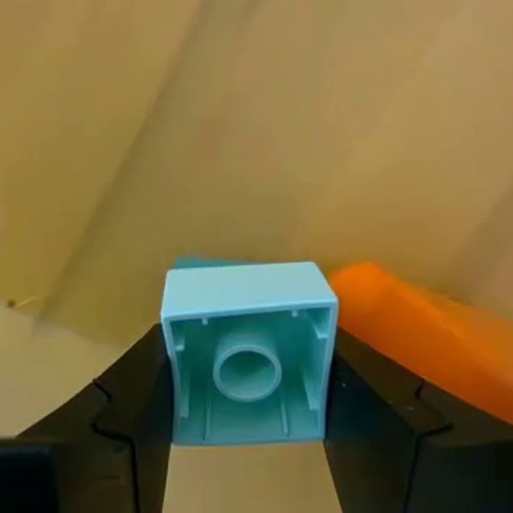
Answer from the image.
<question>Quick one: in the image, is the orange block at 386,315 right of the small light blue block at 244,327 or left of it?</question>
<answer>Right</answer>
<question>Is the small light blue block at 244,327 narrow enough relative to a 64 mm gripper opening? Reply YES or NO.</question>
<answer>YES</answer>
